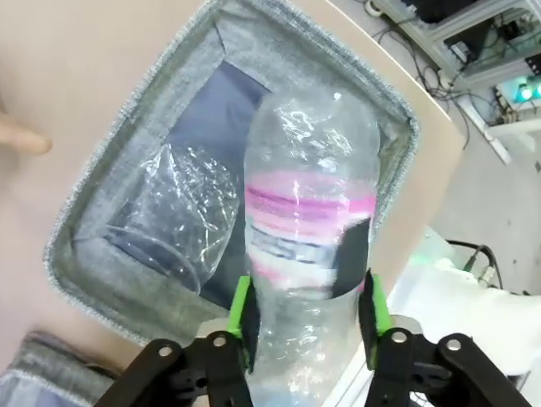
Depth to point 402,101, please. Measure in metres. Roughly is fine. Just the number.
0.30
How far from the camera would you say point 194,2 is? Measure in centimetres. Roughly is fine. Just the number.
32
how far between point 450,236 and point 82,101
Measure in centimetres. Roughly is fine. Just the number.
159
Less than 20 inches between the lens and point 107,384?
Yes
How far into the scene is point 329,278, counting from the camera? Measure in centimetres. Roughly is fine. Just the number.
11
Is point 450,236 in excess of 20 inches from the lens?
Yes
